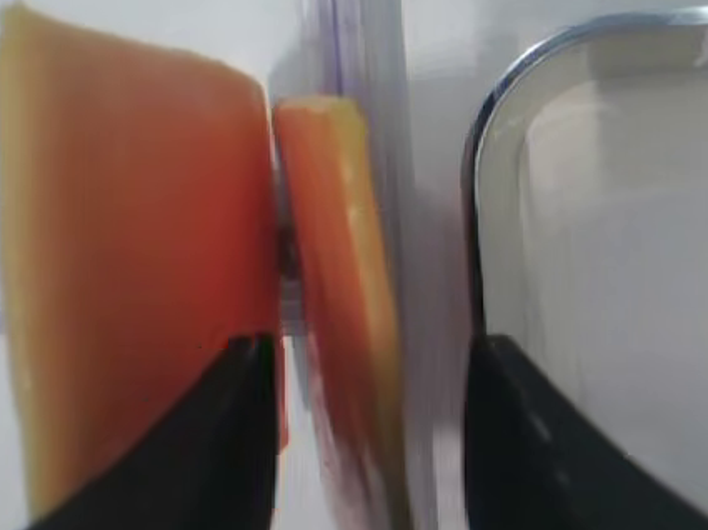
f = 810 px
How far is the fingertip position from the slice at pixel [137, 210]?
A: 0.8 centimetres
B: 1.4 centimetres
C: 2.4 centimetres
D: 4.1 centimetres
=> D: 4.1 centimetres
